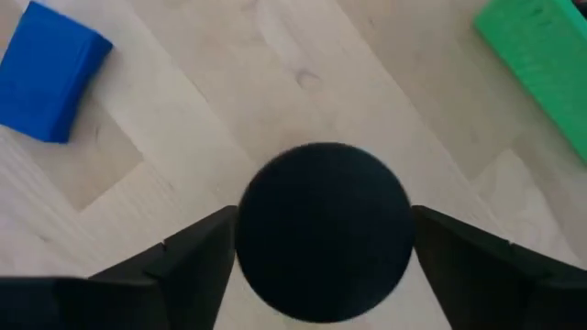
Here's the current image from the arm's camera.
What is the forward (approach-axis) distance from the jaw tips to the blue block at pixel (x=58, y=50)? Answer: 6.5 cm.
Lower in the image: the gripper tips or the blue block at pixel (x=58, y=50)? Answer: The gripper tips.
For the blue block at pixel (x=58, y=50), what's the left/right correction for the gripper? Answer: Left: 13.1 cm.
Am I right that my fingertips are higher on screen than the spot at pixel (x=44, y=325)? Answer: Yes.
